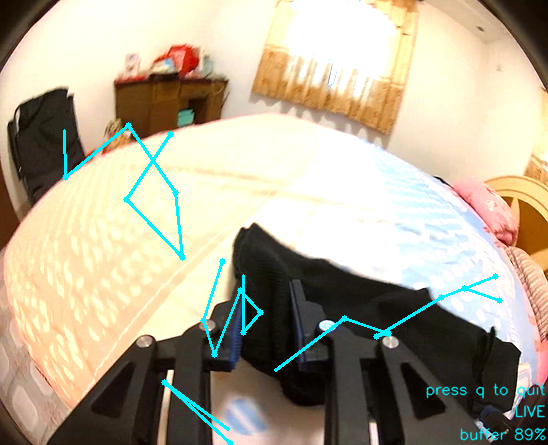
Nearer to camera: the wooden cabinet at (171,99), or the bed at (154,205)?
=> The bed is in front.
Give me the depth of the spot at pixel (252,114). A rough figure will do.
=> That's 213 cm.
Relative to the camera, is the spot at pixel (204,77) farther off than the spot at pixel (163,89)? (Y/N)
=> Y
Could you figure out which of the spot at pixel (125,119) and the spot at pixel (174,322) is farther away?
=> Looks like the spot at pixel (125,119).
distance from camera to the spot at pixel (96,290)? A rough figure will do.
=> That's 13 cm.
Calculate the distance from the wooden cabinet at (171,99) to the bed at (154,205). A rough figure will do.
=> 169 cm or so.
